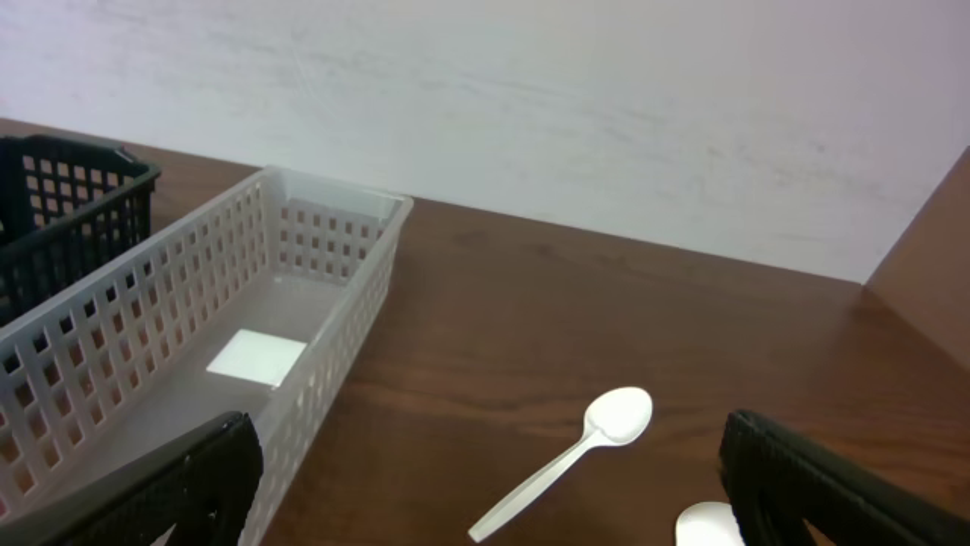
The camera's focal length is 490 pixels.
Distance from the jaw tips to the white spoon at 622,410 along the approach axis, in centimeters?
20.1 centimeters from the fingertips.
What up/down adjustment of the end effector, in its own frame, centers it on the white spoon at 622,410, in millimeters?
It's 160 millimeters down in the gripper's frame.
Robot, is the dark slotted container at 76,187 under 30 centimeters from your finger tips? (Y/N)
N
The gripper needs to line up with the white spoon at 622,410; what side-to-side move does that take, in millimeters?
Looks like 98 millimeters right.
